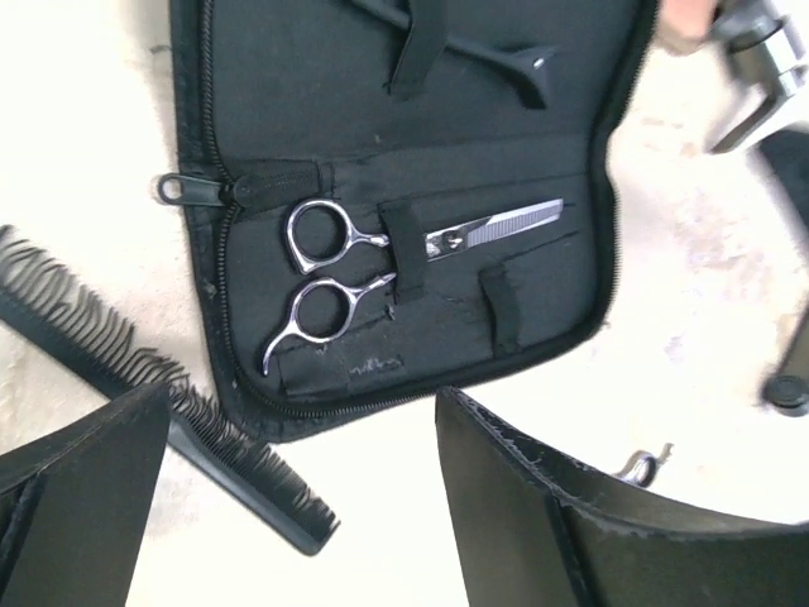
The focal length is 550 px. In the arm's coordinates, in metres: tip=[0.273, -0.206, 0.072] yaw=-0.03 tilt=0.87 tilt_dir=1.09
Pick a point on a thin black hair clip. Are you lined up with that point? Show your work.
Thin black hair clip: pixel (475, 48)
Where the gripper would land if lowered vertically: (236, 364)
Offset right in the image: about 0.082 m
Offset up in the image: about 0.115 m
Image right, in the arm's axes = (cos(yaw), sin(yaw)) = (cos(-0.03), sin(-0.03)) = (1.000, -0.030)
Image up, in the arm's axes = (-sin(yaw), cos(yaw)) = (0.030, 1.000)
Move = offset right * image right + offset up * image up = 0.082 * (1.000, -0.030) + 0.115 * (0.030, 1.000) = (0.085, 0.113) m
New position = tip + move = (0.273, -0.206) + (0.085, 0.113) = (0.358, -0.093) m
Distance to move = sqrt(0.085^2 + 0.113^2) = 0.141 m
Lined up (within 0.02 m)? 0.141 >= 0.02, so no
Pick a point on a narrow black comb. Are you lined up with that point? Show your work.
Narrow black comb: pixel (114, 354)
Where the gripper would land if lowered vertically: (236, 364)
Offset right in the image: about -0.040 m
Offset up in the image: about 0.005 m
Image right, in the arm's axes = (cos(yaw), sin(yaw)) = (cos(-0.03), sin(-0.03)) = (1.000, -0.030)
Image up, in the arm's axes = (-sin(yaw), cos(yaw)) = (0.030, 1.000)
Move = offset right * image right + offset up * image up = -0.040 * (1.000, -0.030) + 0.005 * (0.030, 1.000) = (-0.040, 0.006) m
New position = tip + move = (0.273, -0.206) + (-0.040, 0.006) = (0.233, -0.200) m
Distance to move = sqrt((-0.040)^2 + 0.006^2) = 0.040 m
Lined up (within 0.02 m)? 0.040 >= 0.02, so no
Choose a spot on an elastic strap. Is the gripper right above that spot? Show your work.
Elastic strap: pixel (406, 228)
Where the gripper would land if lowered vertically: (236, 364)
Offset right in the image: about 0.070 m
Offset up in the image: about 0.051 m
Image right, in the arm's axes = (cos(yaw), sin(yaw)) = (cos(-0.03), sin(-0.03)) = (1.000, -0.030)
Image up, in the arm's axes = (-sin(yaw), cos(yaw)) = (0.030, 1.000)
Move = offset right * image right + offset up * image up = 0.070 * (1.000, -0.030) + 0.051 * (0.030, 1.000) = (0.072, 0.049) m
New position = tip + move = (0.273, -0.206) + (0.072, 0.049) = (0.345, -0.157) m
Distance to move = sqrt(0.072^2 + 0.049^2) = 0.087 m
Lined up (within 0.02 m)? 0.087 >= 0.02, so no
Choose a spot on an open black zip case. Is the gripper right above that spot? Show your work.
Open black zip case: pixel (291, 76)
Where the gripper would land if lowered vertically: (236, 364)
Offset right in the image: about 0.013 m
Offset up in the image: about 0.097 m
Image right, in the arm's axes = (cos(yaw), sin(yaw)) = (cos(-0.03), sin(-0.03)) = (1.000, -0.030)
Image up, in the arm's axes = (-sin(yaw), cos(yaw)) = (0.030, 1.000)
Move = offset right * image right + offset up * image up = 0.013 * (1.000, -0.030) + 0.097 * (0.030, 1.000) = (0.016, 0.097) m
New position = tip + move = (0.273, -0.206) + (0.016, 0.097) = (0.289, -0.109) m
Distance to move = sqrt(0.016^2 + 0.097^2) = 0.098 m
Lined up (within 0.02 m)? 0.098 >= 0.02, so no
